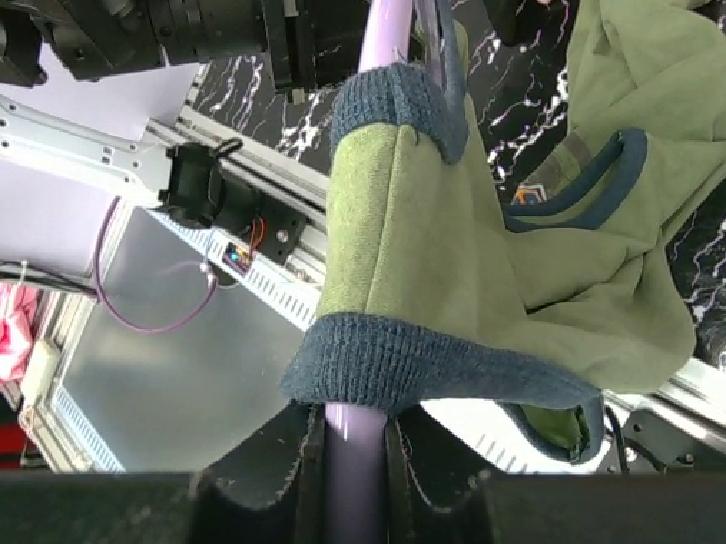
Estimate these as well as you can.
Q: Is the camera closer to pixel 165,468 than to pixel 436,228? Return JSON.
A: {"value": false}
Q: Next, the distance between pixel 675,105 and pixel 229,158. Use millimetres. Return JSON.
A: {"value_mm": 558}
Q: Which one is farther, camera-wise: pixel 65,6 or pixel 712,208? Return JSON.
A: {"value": "pixel 712,208"}
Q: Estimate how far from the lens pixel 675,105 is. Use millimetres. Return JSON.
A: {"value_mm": 416}
